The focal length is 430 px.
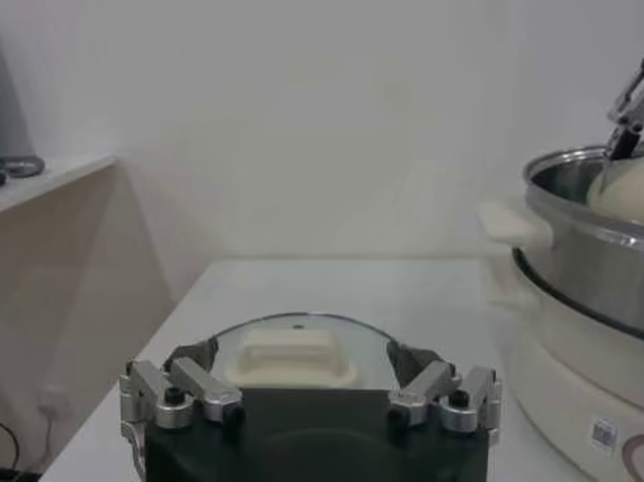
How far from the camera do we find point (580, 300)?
30.8 cm

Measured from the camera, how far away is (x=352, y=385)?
432 millimetres

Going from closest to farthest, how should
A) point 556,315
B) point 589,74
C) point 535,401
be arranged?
point 556,315 → point 535,401 → point 589,74

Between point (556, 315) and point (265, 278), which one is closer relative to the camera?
point (556, 315)

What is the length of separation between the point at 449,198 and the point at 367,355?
1.050ft

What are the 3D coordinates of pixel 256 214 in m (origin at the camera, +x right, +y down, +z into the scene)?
(-0.118, -0.048, 0.762)

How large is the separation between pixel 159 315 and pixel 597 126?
32.76 inches

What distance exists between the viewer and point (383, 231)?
742 millimetres

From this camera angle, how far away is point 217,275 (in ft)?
2.366

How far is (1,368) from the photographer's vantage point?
1016mm

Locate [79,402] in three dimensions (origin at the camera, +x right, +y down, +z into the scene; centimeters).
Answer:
(-60.6, 40.4, 102.3)

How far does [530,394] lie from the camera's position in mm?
392

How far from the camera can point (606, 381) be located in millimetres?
309

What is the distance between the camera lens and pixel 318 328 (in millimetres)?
557

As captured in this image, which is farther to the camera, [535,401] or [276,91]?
[276,91]

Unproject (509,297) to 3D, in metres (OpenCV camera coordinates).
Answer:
(0.150, 0.046, 0.359)

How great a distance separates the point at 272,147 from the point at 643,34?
0.525 meters

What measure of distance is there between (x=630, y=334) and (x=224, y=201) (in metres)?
0.618

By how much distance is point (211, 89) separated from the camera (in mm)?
690

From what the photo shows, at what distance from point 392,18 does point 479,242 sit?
0.370 m

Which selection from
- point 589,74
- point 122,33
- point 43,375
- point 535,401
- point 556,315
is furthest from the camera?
point 43,375

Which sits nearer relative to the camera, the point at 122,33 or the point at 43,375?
the point at 122,33

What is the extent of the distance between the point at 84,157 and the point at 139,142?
10.3cm
